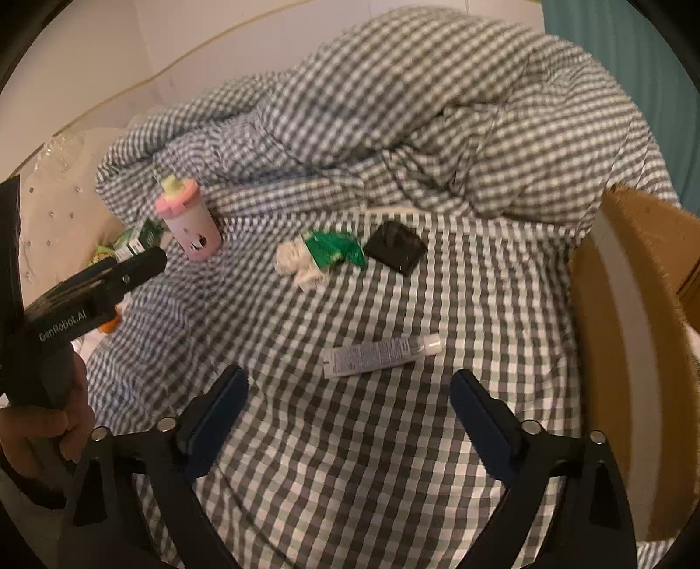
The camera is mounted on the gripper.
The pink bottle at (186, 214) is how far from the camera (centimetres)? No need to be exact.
The depth is 37 centimetres.
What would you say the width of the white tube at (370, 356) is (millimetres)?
Probably around 26 millimetres.
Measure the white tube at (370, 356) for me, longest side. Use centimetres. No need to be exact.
Estimated 11 centimetres.
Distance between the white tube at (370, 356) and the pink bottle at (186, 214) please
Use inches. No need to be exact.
About 14 inches, straight-line.
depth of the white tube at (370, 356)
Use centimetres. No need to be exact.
It's about 25 centimetres away.
